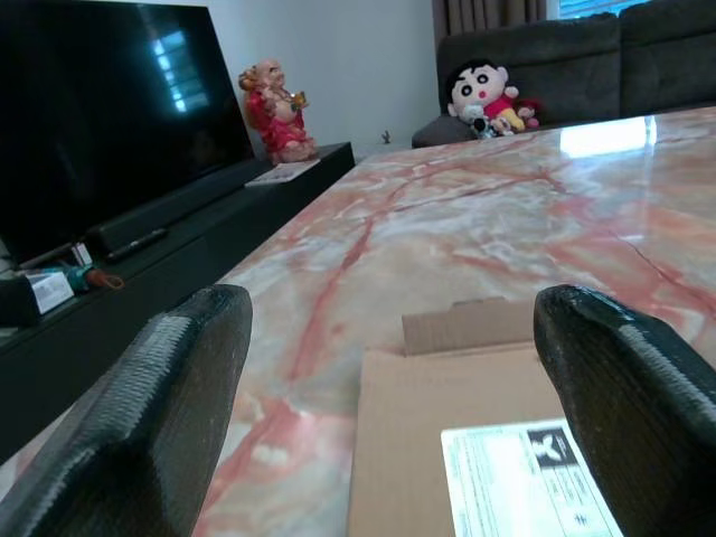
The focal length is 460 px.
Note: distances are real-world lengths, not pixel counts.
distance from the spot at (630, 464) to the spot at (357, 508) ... 15.3cm
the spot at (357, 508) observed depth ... 19.5cm
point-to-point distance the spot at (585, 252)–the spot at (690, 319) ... 11.1cm
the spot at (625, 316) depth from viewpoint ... 7.6cm
